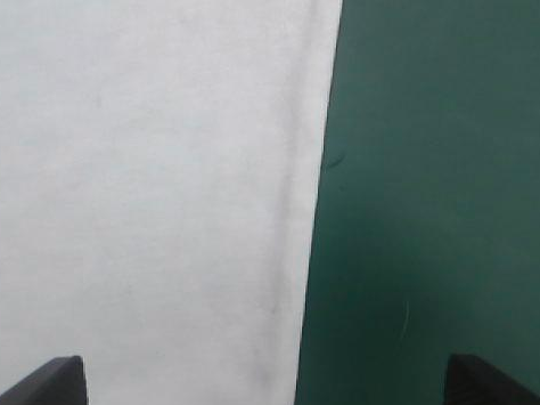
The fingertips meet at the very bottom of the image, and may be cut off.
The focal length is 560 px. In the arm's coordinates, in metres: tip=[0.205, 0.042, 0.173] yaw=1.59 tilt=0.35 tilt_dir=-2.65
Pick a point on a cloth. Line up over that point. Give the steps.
Cloth: at (105, 162)
Going straight down, the gripper lands at: (299, 316)
Gap right in the picture ≈ -0.081 m
Gap up in the picture ≈ 0.060 m
Picture right, in the arm's axes = (cos(yaw), sin(yaw)) = (cos(1.59), sin(1.59)) = (-0.019, 1.000)
Picture up, in the arm's axes = (-sin(yaw), cos(yaw)) = (-1.000, -0.019)
Move = gap right × picture right + gap up × picture up = -0.081 × (-0.019, 1.000) + 0.060 × (-1.000, -0.019) = (-0.058, -0.082) m
New position = tip + move = (0.205, 0.042) + (-0.058, -0.082) = (0.147, -0.040) m
Length of the move = √((-0.058)² + (-0.082)²) = 0.100 m
Lined up to begin with (within 0.02 m)? 0.100 ≥ 0.02, so no
